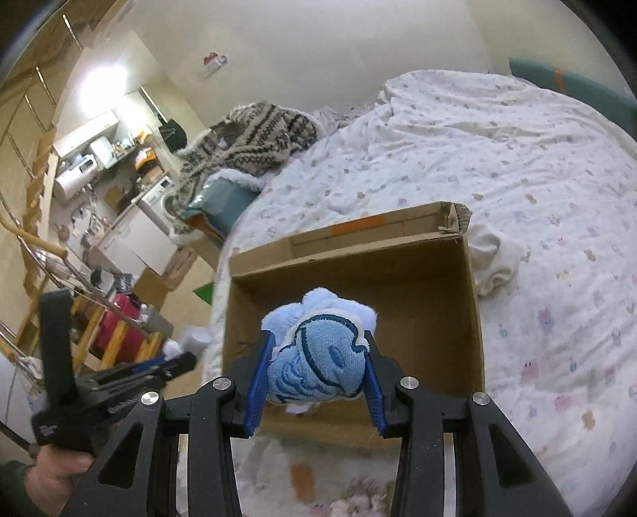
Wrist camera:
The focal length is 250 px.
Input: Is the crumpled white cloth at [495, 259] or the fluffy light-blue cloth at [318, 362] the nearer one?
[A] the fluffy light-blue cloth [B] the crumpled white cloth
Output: A
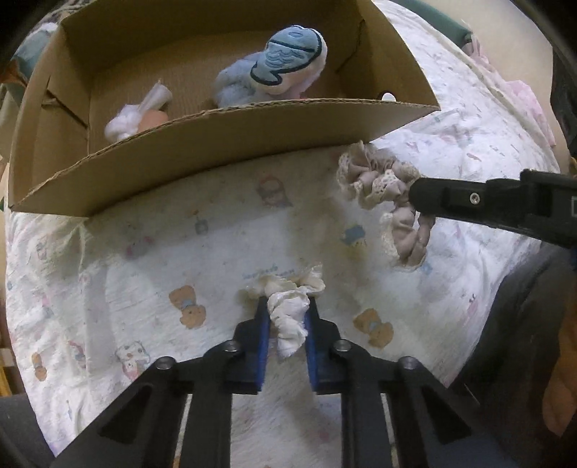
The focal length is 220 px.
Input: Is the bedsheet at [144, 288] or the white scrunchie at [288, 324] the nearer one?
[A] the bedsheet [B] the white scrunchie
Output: B
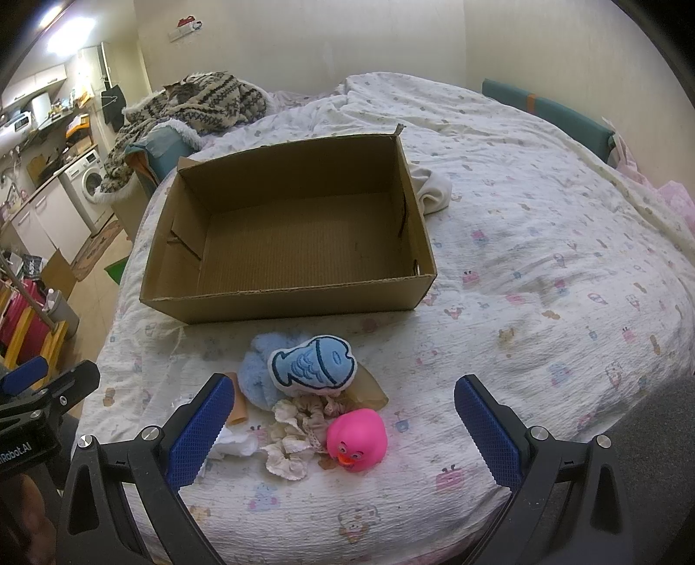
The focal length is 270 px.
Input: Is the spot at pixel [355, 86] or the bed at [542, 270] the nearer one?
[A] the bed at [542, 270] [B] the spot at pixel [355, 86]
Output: A
